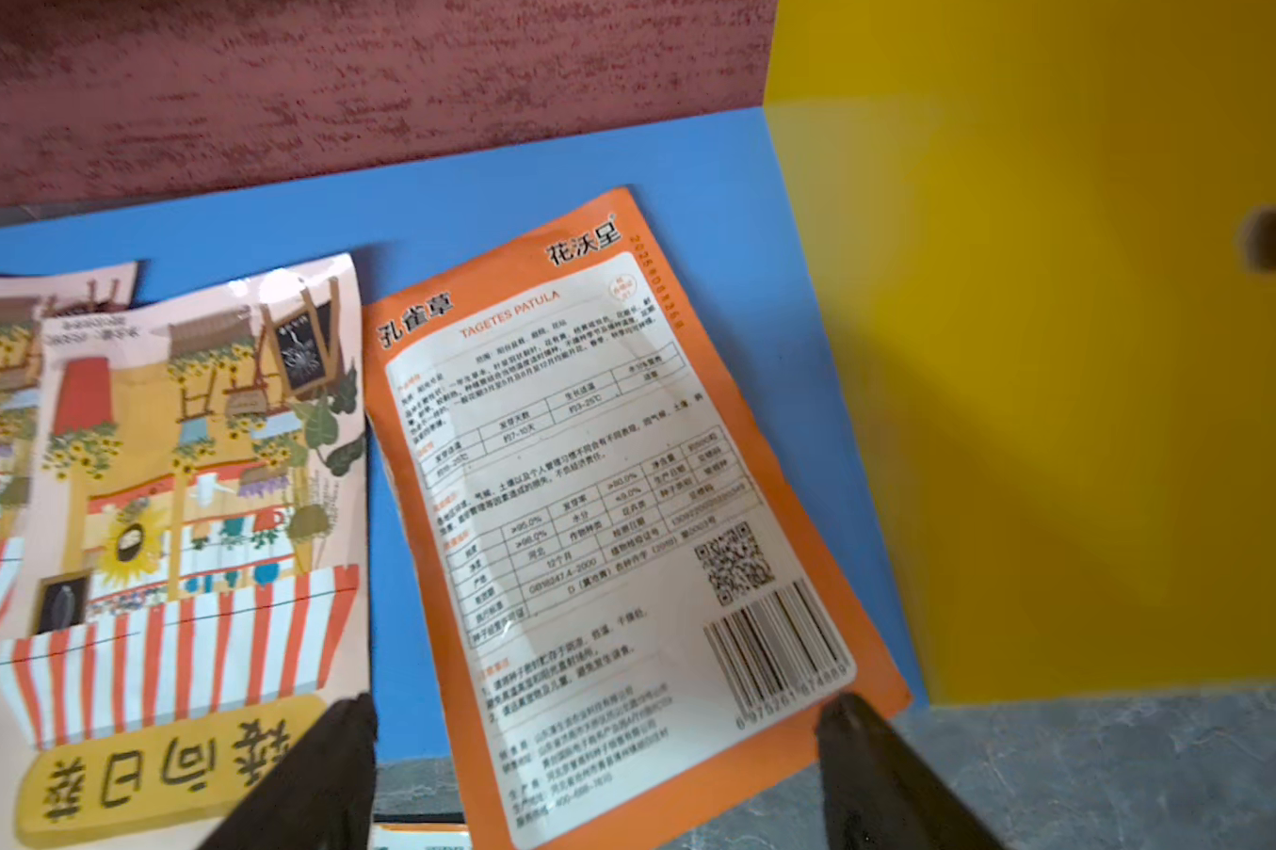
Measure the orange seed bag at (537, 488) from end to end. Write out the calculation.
Real span ≈ 17.2 cm
Endpoints: (430, 280), (709, 819)
Span in pixels = √((709 - 430)² + (819 - 280)²) = 607 px
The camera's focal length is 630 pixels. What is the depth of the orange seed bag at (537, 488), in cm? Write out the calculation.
Depth = focal length · real span / span in pixels = 630 · 17.2 / 607 = 17.9 cm
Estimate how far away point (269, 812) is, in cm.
7.1
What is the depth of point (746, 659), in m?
0.16
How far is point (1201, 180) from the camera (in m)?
0.07
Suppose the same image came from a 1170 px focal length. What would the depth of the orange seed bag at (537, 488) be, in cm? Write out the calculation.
Depth = focal length · real span / span in pixels = 1170 · 17.2 / 607 = 33.2 cm
